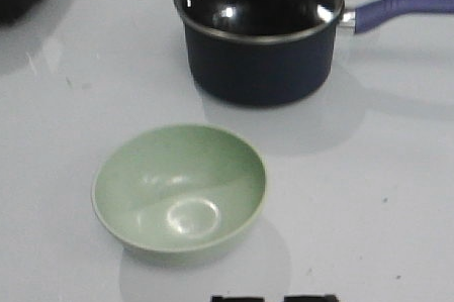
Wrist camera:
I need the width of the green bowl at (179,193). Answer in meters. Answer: 0.134 m
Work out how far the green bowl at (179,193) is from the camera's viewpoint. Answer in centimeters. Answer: 45.8 cm
